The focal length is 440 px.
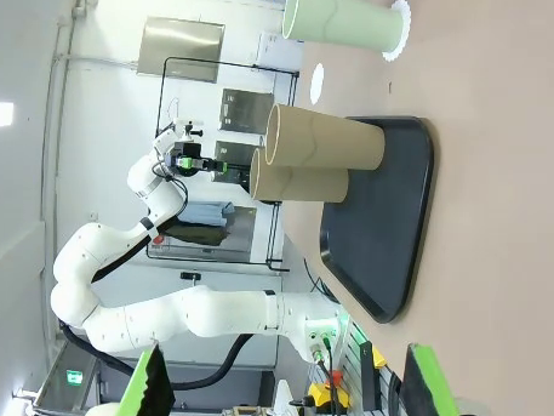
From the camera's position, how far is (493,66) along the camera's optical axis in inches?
14.72

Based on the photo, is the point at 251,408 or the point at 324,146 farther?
the point at 251,408

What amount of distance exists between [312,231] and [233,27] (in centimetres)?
373.9

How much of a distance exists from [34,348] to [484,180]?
4.60m

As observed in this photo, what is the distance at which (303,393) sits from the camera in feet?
11.40

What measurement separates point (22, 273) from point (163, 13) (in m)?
2.79

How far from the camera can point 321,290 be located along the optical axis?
110.1cm

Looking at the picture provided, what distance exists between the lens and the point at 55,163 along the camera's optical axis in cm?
394.3

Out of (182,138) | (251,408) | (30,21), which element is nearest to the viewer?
(182,138)

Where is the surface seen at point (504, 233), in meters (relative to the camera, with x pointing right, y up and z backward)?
(0.199, -0.020, -0.349)

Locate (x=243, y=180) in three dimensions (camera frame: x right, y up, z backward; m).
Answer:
(-0.331, 0.274, -4.283)

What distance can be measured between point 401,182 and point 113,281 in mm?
4241

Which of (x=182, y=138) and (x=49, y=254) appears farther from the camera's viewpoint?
(x=49, y=254)

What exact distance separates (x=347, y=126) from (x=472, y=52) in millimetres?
216

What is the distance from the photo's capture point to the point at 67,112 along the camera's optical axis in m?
3.97

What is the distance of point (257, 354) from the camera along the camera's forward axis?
4.77 metres

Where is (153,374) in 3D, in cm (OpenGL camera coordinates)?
(-3.8, -5.0, -12.3)

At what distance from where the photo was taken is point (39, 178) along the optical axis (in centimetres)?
373.1

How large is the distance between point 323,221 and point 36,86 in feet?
11.57

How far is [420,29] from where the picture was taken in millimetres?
524

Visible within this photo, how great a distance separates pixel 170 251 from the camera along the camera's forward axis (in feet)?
14.22

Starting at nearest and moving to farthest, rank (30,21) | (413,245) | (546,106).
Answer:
(546,106) → (413,245) → (30,21)

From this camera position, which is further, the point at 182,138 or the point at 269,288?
the point at 269,288
